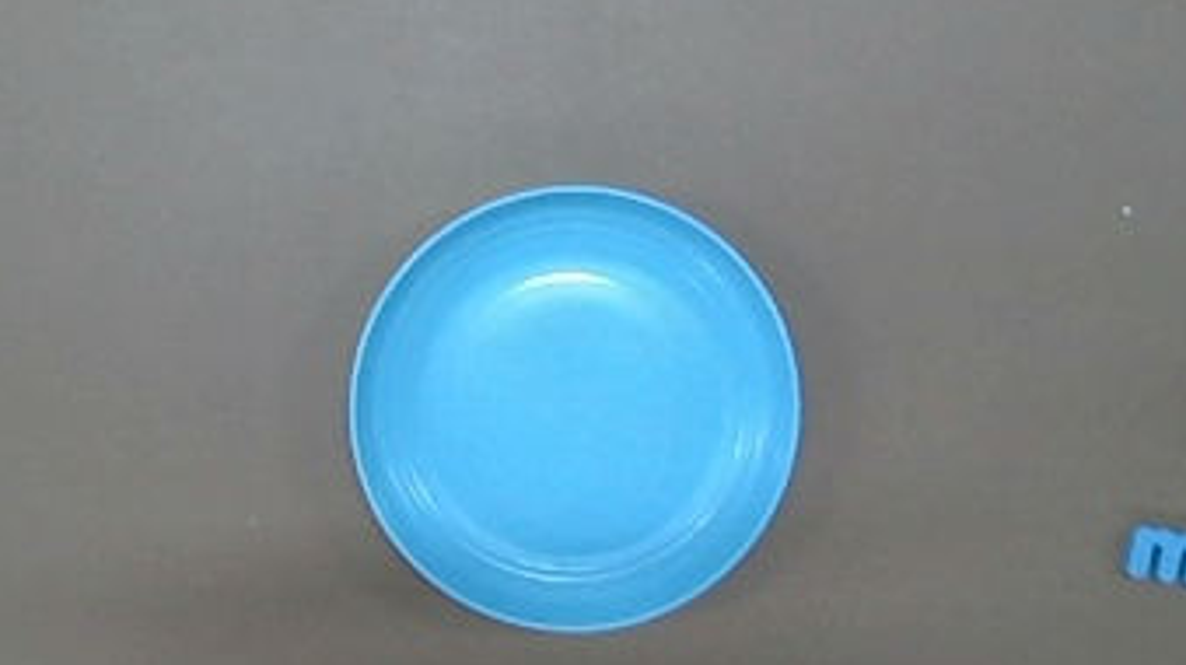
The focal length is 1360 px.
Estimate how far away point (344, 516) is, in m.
0.63
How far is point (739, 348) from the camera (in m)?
0.61
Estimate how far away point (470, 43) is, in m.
0.61
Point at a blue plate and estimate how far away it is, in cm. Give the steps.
Pixel: (575, 372)
Opposite edges: (351, 409), (799, 409)
Size in the image = 799 - 351 = 448 px
Physical size ≈ 19.7 cm
Depth = focal length · physical size / size in the image = 1360 · 19.7 / 448 = 59.8 cm
